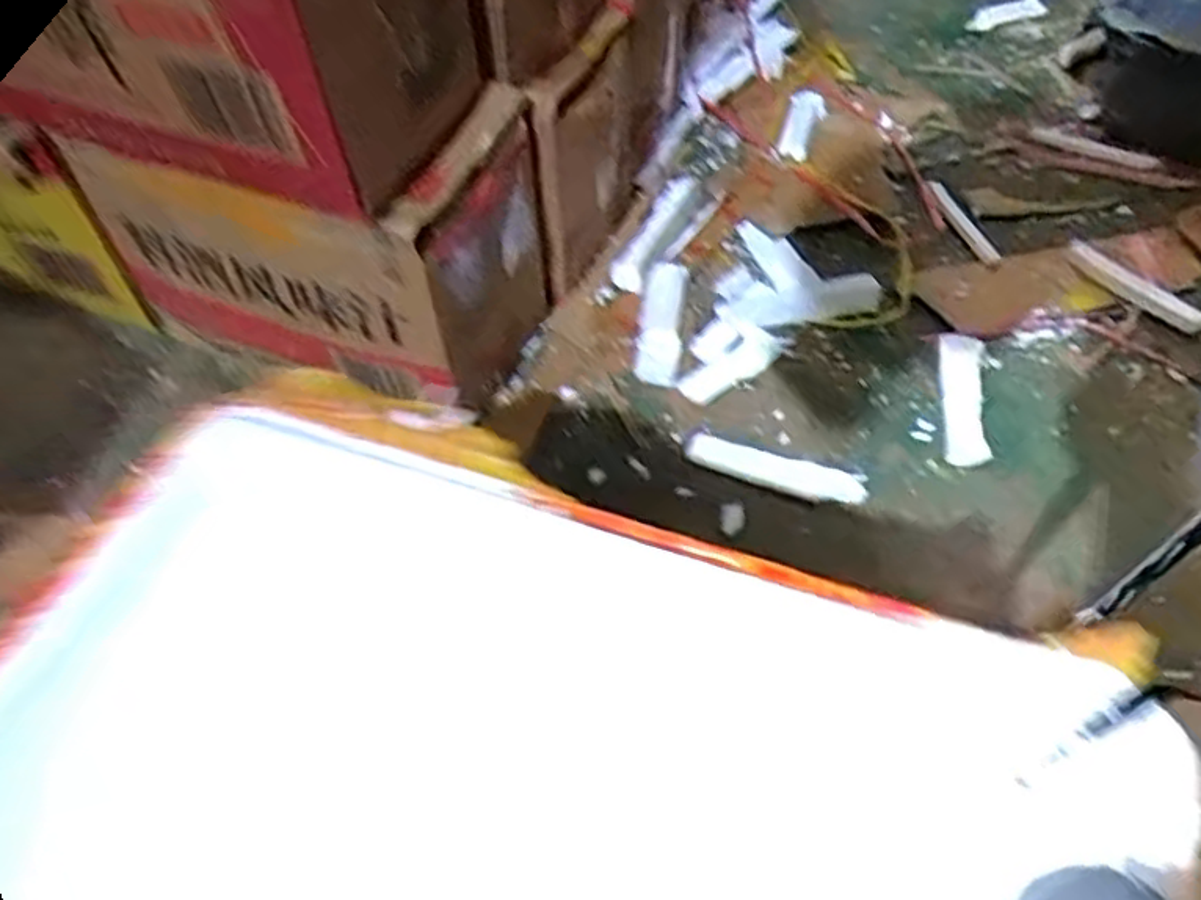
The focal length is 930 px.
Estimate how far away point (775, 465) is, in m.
0.752
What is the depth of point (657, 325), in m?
0.825
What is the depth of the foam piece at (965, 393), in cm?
79.8
